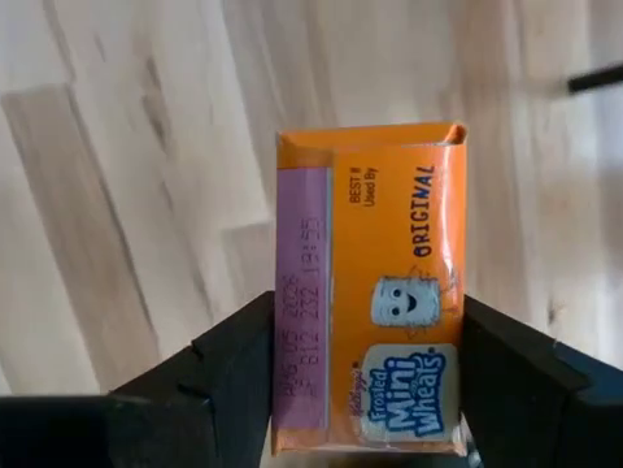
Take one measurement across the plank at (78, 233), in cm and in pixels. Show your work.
Real size ≈ 4.2 cm
Opposite edges: (51, 244), (117, 220)
Size in pixels = √((117 − 51)² + (244 − 220)²) = 70 px
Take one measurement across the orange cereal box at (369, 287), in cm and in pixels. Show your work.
Real size ≈ 3.8 cm
Opposite edges: (276, 285), (462, 289)
Size in pixels = √((462 − 276)² + (289 − 285)²) = 186 px
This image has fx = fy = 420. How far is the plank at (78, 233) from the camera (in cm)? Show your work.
Depth = focal length × real size / size in pixels = 420 × 4.2 / 70 = 25.2 cm
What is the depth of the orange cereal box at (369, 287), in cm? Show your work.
Depth = focal length × real size / size in pixels = 420 × 3.8 / 186 = 8.6 cm
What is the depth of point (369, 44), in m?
0.253
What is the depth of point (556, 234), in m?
0.290
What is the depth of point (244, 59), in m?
0.246
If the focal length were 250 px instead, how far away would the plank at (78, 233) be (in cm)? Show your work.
Depth = focal length × real size / size in pixels = 250 × 4.2 / 70 = 15.0 cm
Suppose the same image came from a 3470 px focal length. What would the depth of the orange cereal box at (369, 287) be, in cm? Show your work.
Depth = focal length × real size / size in pixels = 3470 × 3.8 / 186 = 70.9 cm
